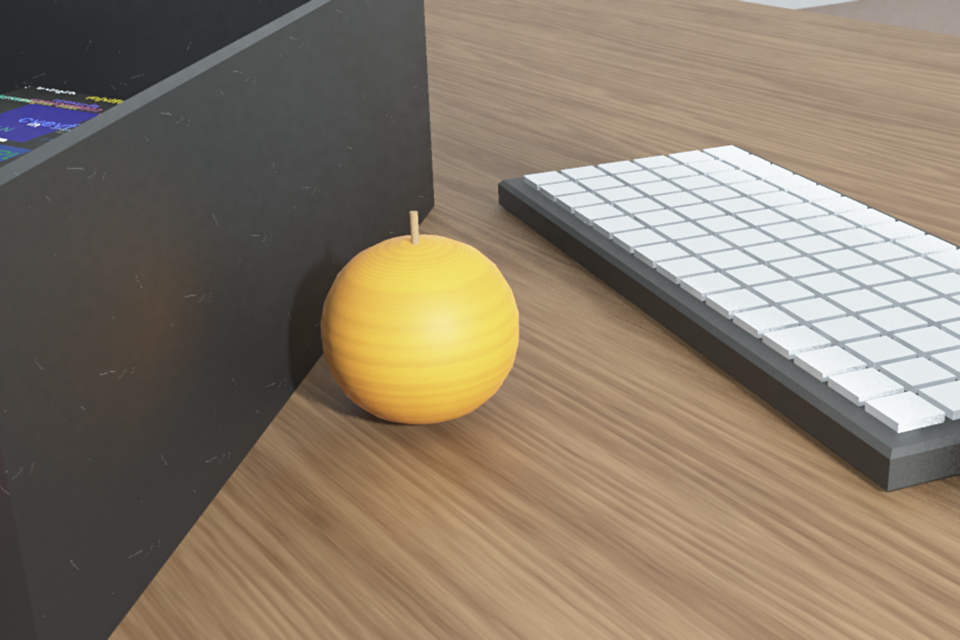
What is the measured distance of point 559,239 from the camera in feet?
1.905

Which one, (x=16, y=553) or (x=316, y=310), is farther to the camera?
(x=316, y=310)

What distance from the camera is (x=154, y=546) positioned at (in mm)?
359

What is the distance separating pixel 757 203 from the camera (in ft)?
1.928

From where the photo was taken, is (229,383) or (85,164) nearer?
(85,164)

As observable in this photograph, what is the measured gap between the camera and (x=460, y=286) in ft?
1.344

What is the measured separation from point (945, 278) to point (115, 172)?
1.004 feet

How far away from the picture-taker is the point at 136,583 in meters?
0.349

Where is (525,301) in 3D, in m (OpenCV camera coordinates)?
(0.018, -0.007, 0.533)

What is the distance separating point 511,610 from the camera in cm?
33.9

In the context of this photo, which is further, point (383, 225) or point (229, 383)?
point (383, 225)

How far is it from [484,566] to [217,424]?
0.309ft

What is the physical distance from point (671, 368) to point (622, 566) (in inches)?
4.98

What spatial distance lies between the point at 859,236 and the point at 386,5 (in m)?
0.213

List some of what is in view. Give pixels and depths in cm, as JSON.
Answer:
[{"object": "keyboard", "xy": [779, 293], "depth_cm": 48.5}]

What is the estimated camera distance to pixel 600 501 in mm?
387

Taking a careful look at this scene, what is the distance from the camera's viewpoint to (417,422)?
1.390ft

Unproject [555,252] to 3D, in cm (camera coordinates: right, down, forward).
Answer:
(3.3, -2.9, 58.4)
